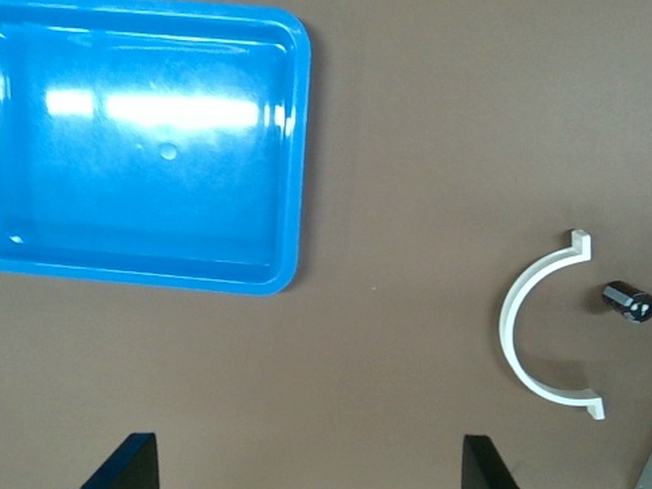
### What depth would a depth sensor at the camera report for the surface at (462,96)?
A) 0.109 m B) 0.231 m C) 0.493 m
C) 0.493 m

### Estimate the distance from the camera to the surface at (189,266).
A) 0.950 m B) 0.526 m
B) 0.526 m

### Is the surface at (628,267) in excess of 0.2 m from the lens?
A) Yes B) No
A) Yes

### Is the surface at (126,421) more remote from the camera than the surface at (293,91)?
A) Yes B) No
A) Yes

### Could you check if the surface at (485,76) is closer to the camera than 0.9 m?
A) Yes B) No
A) Yes

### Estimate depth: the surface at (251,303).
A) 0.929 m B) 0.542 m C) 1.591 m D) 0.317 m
B) 0.542 m

